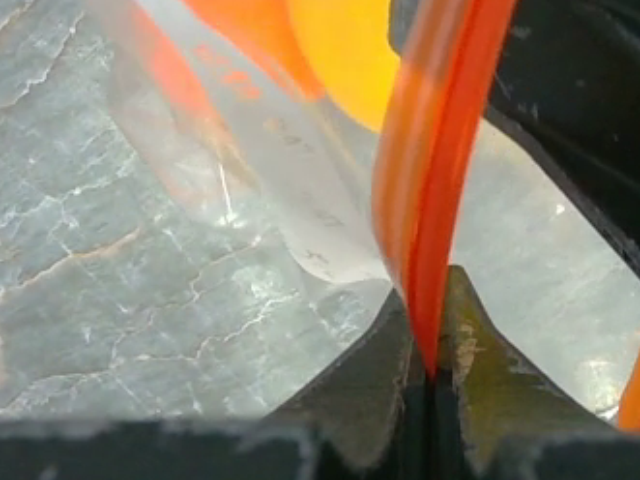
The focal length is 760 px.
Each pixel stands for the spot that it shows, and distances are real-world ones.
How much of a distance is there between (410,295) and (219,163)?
0.24 meters

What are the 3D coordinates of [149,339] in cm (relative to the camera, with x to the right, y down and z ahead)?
(-7.8, 4.6, 37.5)

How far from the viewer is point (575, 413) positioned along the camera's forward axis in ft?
0.25

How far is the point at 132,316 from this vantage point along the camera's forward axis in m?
0.37

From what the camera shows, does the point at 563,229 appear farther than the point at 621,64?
Yes

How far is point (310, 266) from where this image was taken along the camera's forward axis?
36.4 centimetres

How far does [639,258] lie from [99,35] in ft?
0.91

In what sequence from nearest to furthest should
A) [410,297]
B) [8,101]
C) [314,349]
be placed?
1. [410,297]
2. [8,101]
3. [314,349]

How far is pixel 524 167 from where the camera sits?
1.141ft

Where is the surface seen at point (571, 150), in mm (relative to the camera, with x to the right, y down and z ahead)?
(33, -12, 96)

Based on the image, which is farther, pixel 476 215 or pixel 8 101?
pixel 476 215

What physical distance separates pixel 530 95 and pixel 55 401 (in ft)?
1.11

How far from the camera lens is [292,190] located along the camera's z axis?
347mm

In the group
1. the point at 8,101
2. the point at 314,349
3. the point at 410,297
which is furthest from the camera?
the point at 314,349

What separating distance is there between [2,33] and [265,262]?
0.14m

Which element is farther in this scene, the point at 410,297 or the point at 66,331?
the point at 66,331

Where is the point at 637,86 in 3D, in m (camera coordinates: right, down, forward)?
(0.037, -0.018, 0.082)

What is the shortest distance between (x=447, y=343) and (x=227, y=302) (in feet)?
0.90

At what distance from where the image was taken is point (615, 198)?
3.62 inches

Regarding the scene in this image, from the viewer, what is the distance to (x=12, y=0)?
31.6 cm

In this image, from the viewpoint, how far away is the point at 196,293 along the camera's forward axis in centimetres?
36.7

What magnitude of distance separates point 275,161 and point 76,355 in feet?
0.43

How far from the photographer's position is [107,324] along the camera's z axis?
0.37 metres
